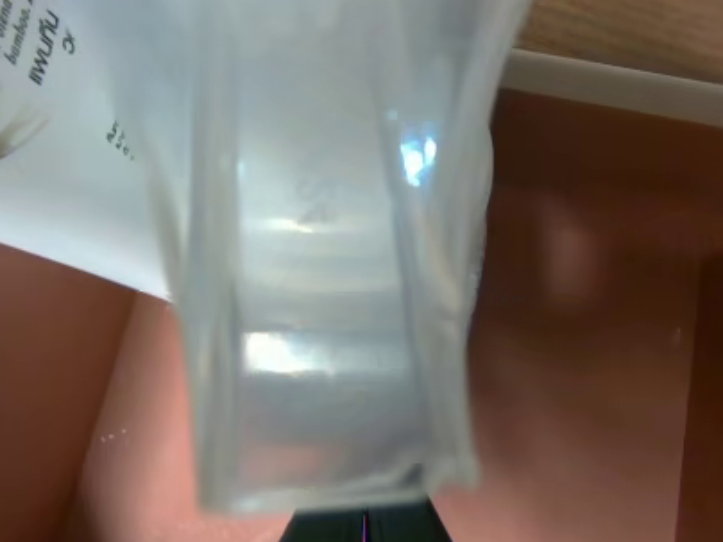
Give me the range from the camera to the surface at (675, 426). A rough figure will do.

approx. 18 centimeters

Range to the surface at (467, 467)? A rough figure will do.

approx. 18 centimeters

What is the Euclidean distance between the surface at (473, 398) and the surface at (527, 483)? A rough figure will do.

approx. 3 centimeters

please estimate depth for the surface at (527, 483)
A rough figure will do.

approx. 18 centimeters

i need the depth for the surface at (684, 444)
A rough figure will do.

approx. 18 centimeters

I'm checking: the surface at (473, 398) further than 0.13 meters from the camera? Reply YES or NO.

YES

